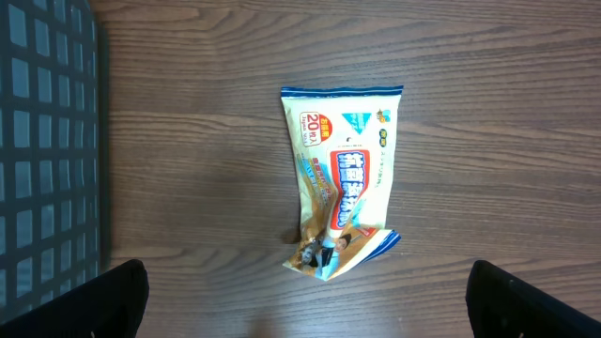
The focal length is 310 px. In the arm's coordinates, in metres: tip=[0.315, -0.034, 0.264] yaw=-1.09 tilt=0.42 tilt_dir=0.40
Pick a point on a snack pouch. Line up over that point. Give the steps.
Snack pouch: pixel (341, 118)
Going straight down, the gripper lands at: (292, 190)
Error right in the image ~ 0.051 m
Error up in the image ~ 0.081 m
Image right, in the arm's axes = (cos(yaw), sin(yaw)) = (cos(-1.09), sin(-1.09)) = (0.462, -0.887)
Image up, in the arm's axes = (-sin(yaw), cos(yaw)) = (0.887, 0.462)
Move = error right * image right + error up * image up = 0.051 * (0.462, -0.887) + 0.081 * (0.887, 0.462) = (0.095, -0.008) m
Goal = tip + move = (0.315, -0.034) + (0.095, -0.008) = (0.410, -0.042) m
Distance to move = sqrt(0.095**2 + (-0.008)**2) = 0.095 m
Lined up before moving (within 0.02 m)? 0.095 >= 0.02, so no
